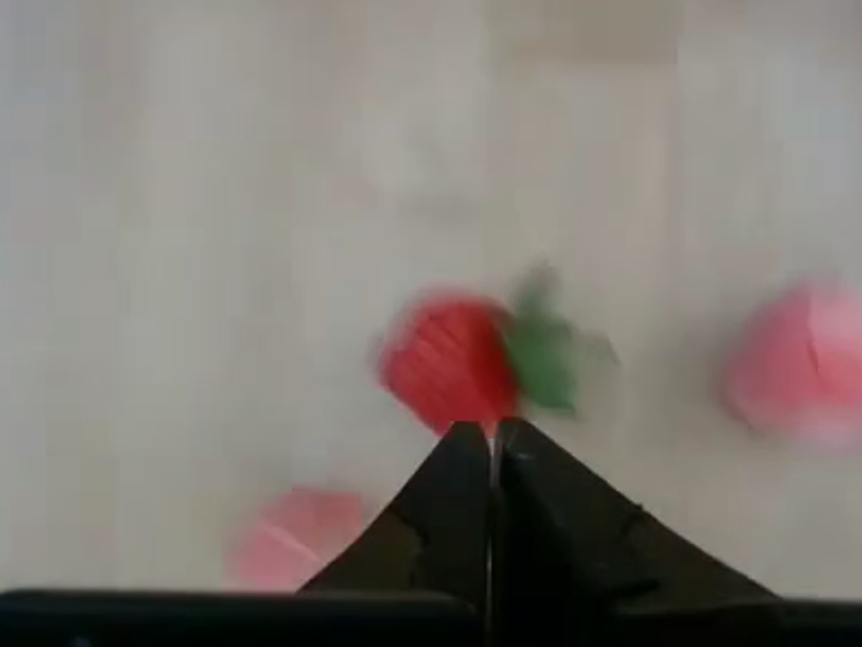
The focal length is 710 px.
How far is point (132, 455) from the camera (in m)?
0.174
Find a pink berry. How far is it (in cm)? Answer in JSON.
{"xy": [808, 382], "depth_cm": 13.3}
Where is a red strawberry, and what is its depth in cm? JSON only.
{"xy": [448, 376], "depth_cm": 14.1}
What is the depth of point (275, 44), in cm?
19.0
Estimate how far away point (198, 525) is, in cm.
16.8
